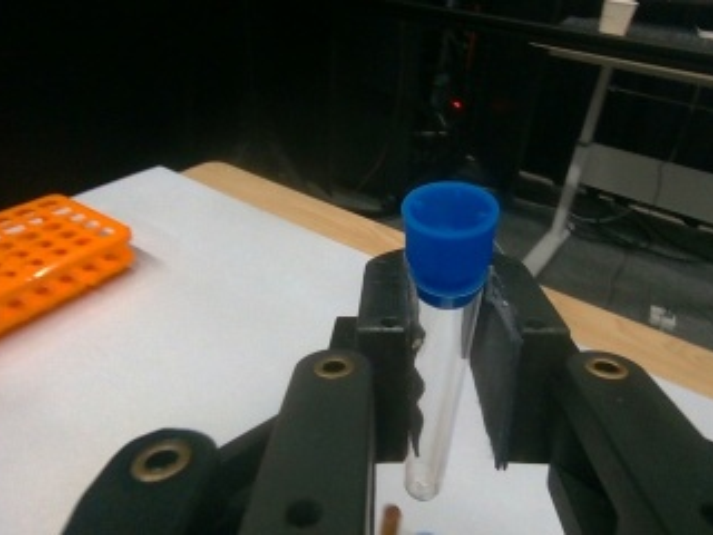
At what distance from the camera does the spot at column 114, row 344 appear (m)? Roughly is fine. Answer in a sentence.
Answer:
Along the camera's viewing axis, the spot at column 114, row 344 is 0.4 m out.
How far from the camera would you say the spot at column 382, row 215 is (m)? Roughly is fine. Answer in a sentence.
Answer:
The image puts the spot at column 382, row 215 at a depth of 1.8 m.
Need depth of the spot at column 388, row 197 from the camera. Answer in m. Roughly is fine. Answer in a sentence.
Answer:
From where the picture was taken, the spot at column 388, row 197 is about 1.8 m away.
